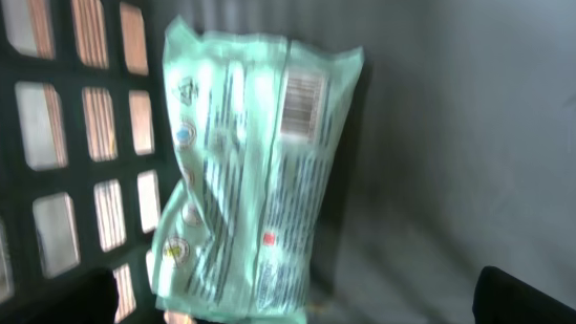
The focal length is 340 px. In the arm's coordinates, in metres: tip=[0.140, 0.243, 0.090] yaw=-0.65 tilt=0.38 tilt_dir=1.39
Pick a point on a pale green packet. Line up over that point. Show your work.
Pale green packet: at (259, 90)
Spot straight below the gripper: (308, 234)
Gap right in the picture ≈ -0.020 m
Gap up in the picture ≈ 0.059 m
Picture right, in the arm's axes = (cos(yaw), sin(yaw)) = (cos(-0.65), sin(-0.65)) = (0.796, -0.605)
Picture up, in the arm's axes = (-sin(yaw), cos(yaw)) = (0.605, 0.796)
Move = gap right * picture right + gap up * picture up = -0.020 * (0.796, -0.605) + 0.059 * (0.605, 0.796) = (0.020, 0.059) m
New position = tip + move = (0.140, 0.243) + (0.020, 0.059) = (0.160, 0.302) m
Length of the move = sqrt(0.020^2 + 0.059^2) = 0.062 m
Lined up before moving (within 0.02 m)? 0.062 >= 0.02, so no
